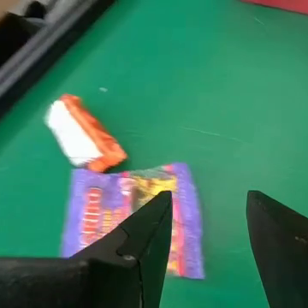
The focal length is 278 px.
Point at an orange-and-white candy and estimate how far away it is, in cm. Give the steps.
Location: (82, 138)
Edges: (63, 153), (98, 122)
Size in the image = √((98 - 63)² + (153 - 122)²) = 47 px
Real size ≈ 3.4 cm
Distance = focal length × real size / size in the image = 278 × 3.4 / 47 = 20.1 cm
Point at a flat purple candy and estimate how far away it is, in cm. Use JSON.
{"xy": [104, 217], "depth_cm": 18.6}
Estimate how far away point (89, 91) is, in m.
0.238
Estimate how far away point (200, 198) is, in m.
0.190
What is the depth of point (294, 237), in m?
0.067
